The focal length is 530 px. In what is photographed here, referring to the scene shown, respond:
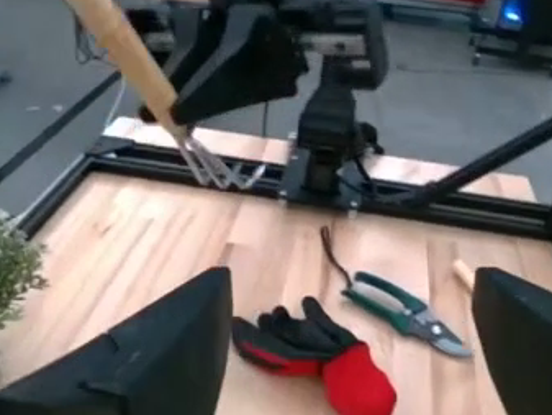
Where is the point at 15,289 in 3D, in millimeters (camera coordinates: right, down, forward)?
(-226, 71, 475)

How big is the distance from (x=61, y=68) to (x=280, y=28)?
3.368 m

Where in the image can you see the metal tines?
[213, 166]

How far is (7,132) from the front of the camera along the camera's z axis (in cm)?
266.5

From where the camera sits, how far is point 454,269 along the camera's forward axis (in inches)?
28.09

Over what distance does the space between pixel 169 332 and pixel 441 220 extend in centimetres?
77.1

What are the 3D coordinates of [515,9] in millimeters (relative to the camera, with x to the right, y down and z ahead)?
(1894, -1570, 4054)

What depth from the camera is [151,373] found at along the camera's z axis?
0.226 feet

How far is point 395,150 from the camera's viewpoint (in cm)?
278.7

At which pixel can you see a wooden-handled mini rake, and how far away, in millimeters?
[117,43], 258 millimeters

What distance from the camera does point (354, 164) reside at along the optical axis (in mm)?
879

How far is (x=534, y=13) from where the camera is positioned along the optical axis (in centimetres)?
379.6

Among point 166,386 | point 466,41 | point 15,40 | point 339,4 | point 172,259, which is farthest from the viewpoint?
point 466,41

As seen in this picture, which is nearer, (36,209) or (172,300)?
(172,300)

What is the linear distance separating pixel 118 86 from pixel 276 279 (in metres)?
2.757

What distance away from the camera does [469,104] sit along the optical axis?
333.2 centimetres

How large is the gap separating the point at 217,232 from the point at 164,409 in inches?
27.00

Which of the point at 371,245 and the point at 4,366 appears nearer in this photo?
the point at 4,366

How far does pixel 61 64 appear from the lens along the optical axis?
3.357m
